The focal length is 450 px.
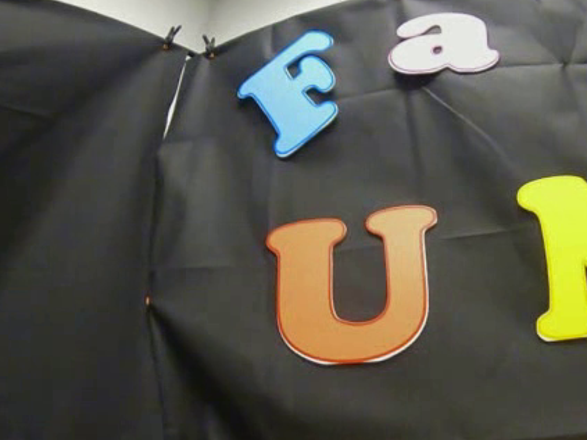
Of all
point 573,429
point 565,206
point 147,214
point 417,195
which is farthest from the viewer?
point 147,214

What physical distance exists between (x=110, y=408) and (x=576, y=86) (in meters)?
1.063

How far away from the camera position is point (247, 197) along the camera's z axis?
34.38 inches

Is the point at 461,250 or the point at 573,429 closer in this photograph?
the point at 573,429

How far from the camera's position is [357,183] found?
0.787 m

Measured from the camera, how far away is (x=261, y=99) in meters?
0.966

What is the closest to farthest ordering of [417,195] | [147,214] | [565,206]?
[565,206] < [417,195] < [147,214]

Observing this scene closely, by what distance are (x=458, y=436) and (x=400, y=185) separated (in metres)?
0.484

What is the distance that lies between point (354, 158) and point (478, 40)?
38.2 centimetres

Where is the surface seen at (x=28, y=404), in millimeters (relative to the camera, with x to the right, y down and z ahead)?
(-471, 304, 591)

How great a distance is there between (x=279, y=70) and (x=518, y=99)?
524mm

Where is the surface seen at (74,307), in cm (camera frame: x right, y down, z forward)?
(-40.7, 15.1, 72.5)

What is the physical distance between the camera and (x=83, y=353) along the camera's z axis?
701mm

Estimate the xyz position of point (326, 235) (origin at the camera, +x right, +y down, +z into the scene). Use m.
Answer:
(0.057, 0.030, 0.762)

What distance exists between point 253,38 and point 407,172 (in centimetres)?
62.6

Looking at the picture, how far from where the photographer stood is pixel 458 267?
0.654 metres

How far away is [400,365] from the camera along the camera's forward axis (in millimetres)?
623

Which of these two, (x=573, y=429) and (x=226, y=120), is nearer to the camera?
(x=573, y=429)

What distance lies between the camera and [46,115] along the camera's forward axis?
796mm

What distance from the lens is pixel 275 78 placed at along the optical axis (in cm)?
97.1

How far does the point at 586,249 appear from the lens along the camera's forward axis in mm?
560

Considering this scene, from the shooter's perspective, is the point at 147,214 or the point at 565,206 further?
the point at 147,214

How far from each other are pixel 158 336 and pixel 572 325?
72.9 cm
